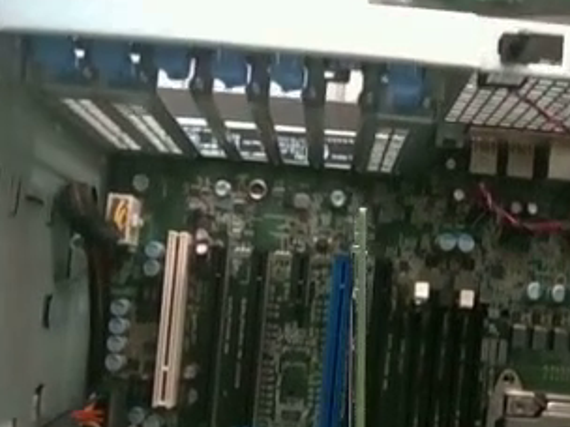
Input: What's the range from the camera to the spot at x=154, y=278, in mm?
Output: 375 millimeters
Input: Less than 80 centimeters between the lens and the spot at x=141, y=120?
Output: yes
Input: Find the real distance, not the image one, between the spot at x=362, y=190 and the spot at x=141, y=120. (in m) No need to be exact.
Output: 0.12 meters
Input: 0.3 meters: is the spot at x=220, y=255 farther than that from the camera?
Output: yes
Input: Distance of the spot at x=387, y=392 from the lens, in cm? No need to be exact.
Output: 36 centimeters
